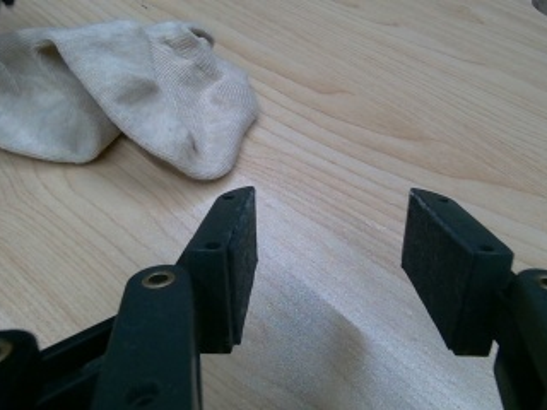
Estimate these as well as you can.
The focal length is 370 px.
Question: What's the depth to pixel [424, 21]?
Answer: Estimated at 26.1 centimeters.

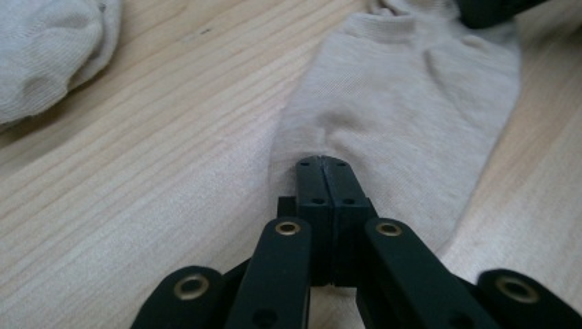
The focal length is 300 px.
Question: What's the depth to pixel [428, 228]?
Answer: Estimated at 9.9 centimeters.

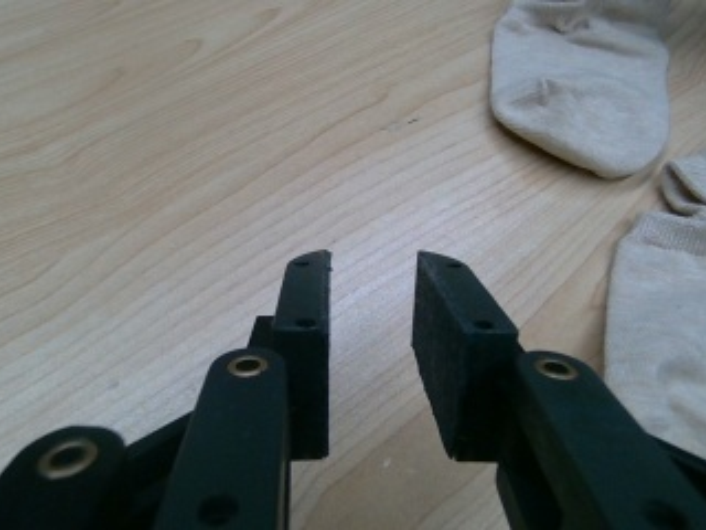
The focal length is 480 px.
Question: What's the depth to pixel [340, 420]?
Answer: Estimated at 14.3 centimeters.

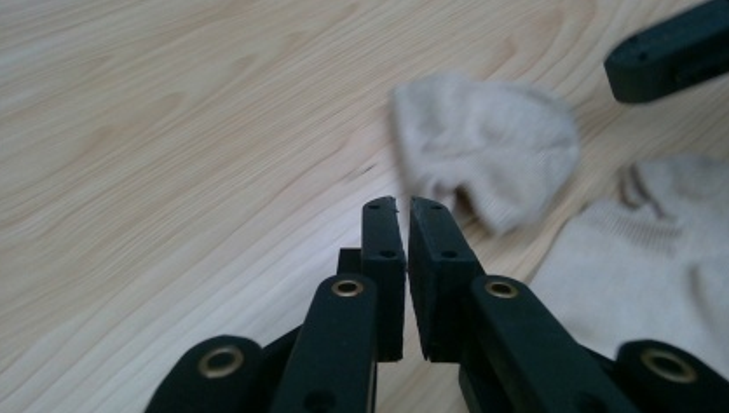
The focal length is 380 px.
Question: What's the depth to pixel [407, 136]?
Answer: Estimated at 19.6 centimeters.

